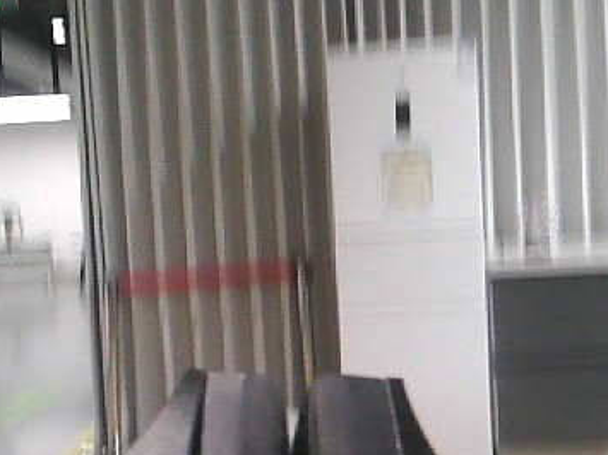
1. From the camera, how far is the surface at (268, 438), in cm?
About 10.0 cm.
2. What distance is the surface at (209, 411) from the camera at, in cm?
About 10.4 cm.
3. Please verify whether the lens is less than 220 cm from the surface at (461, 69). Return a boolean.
False
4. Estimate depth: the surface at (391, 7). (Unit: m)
About 3.896 m.
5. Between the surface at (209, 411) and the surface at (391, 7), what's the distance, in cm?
About 395.2 cm.
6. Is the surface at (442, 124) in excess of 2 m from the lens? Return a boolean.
True
